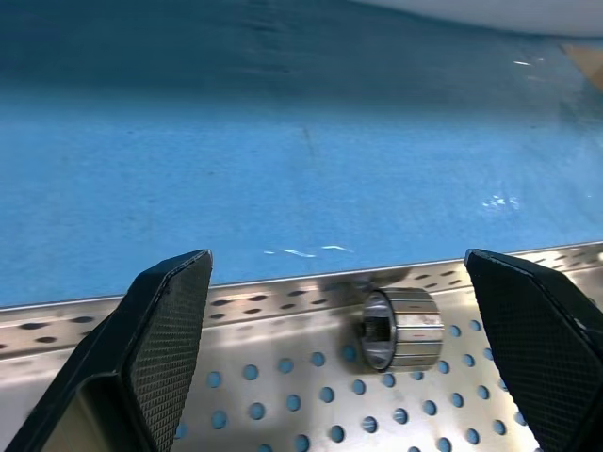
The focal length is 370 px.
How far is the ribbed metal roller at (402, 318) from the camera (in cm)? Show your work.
Physical span ≈ 3.2 cm
Endpoints: (402, 288), (402, 370)
Span in the image = 370 - 288 = 82 px
Depth = focal length × physical span / span in the image = 370 × 3.2 / 82 = 14.4 cm
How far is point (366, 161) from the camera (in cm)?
22.7
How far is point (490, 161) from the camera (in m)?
0.262
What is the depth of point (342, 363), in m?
0.161
